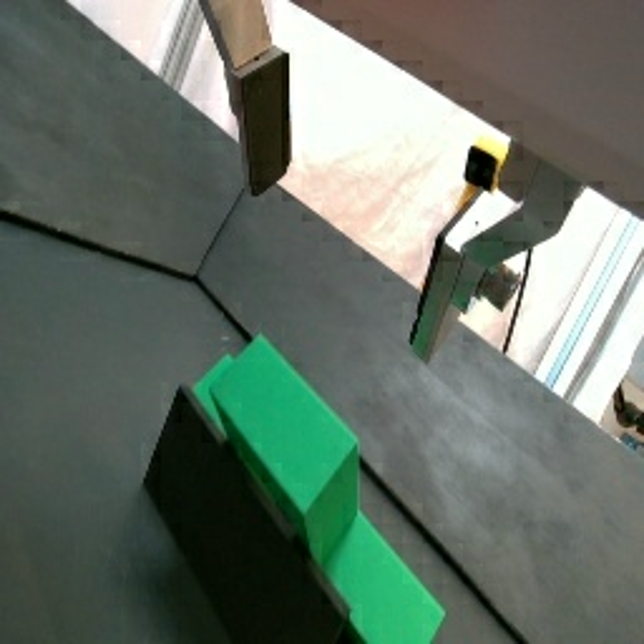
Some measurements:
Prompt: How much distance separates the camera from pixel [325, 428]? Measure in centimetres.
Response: Pixel [325, 428] sits about 16 centimetres away.

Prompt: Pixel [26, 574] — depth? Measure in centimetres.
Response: 15 centimetres or so.

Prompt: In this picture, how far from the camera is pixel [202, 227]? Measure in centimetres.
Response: The depth is 57 centimetres.

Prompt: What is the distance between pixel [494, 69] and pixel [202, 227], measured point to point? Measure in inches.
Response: My estimate is 21 inches.

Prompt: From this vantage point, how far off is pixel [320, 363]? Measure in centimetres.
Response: It's about 46 centimetres away.

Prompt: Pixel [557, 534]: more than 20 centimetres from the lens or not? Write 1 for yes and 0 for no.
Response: 1

